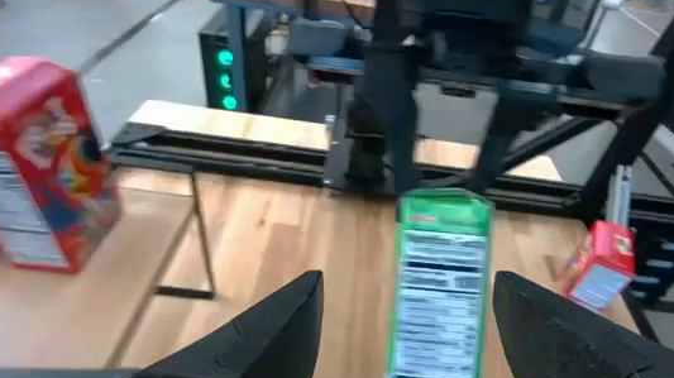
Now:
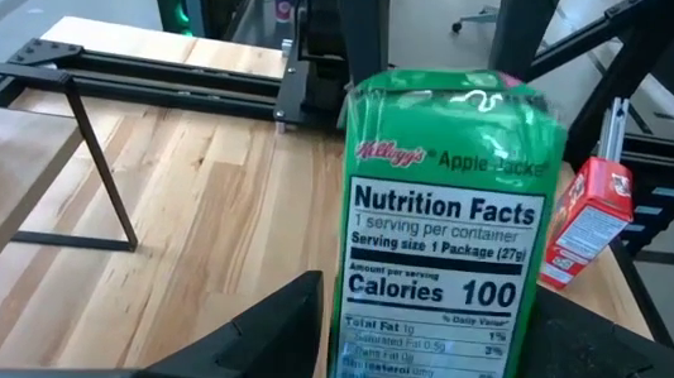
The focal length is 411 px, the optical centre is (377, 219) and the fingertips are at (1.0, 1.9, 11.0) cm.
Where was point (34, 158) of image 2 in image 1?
[164, 231]
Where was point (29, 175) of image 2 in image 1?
[163, 243]
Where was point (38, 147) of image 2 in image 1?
[167, 221]
